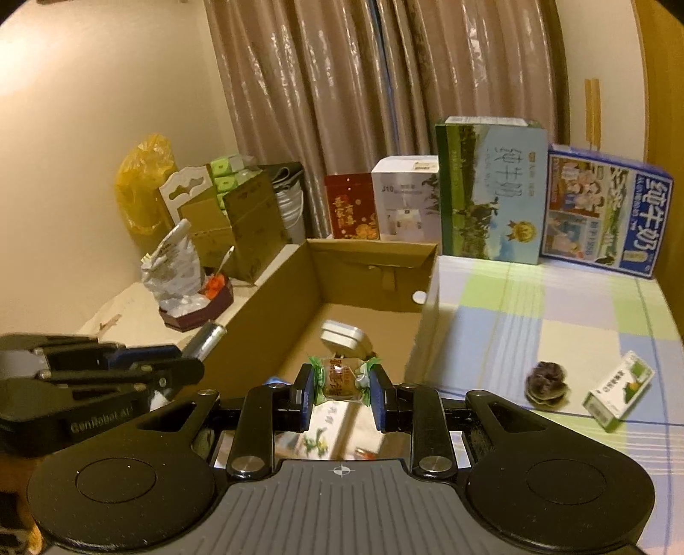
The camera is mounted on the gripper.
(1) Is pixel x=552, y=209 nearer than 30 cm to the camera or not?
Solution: no
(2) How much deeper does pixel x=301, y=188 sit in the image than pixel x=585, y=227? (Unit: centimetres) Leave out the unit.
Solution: 120.5
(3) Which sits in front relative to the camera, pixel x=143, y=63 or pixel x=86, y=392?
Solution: pixel x=86, y=392
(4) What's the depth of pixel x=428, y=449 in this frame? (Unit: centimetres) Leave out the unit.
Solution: 6.3
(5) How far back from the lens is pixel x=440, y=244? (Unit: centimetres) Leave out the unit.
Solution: 62.7
